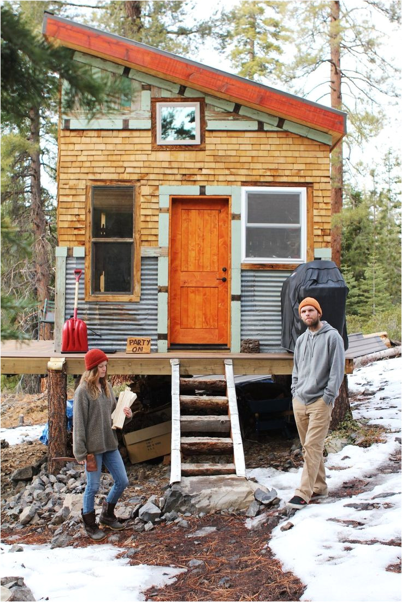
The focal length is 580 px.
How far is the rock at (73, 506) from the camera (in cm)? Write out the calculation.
Edge pixels: (72, 493), (72, 516)
Actual size ~ 25.1 cm
Size in pixels = 516 - 493 = 23 px
Distance = focal length * actual size / size in pixels = 580 * 25.1 / 23 = 633.0 cm
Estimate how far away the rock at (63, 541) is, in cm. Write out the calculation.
Edge pixels: (50, 545), (72, 539)
Actual size ~ 21.7 cm
Size in pixels = sqrt((72 - 50)**2 + (545 - 539)**2) = 23 px
Distance = focal length * actual size / size in pixels = 580 * 21.7 / 23 = 547.2 cm
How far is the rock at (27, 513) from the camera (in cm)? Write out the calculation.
Edge pixels: (34, 505), (20, 524)
Actual size ~ 27.0 cm
Size in pixels = sqrt((34 - 20)**2 + (524 - 505)**2) = 24 px
Distance = focal length * actual size / size in pixels = 580 * 27.0 / 24 = 652.5 cm
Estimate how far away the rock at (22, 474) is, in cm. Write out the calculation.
Edge pixels: (10, 477), (33, 473)
Actual size ~ 33.2 cm
Size in pixels = sqrt((33 - 10)**2 + (477 - 473)**2) = 23 px
Distance = focal length * actual size / size in pixels = 580 * 33.2 / 23 = 837.2 cm
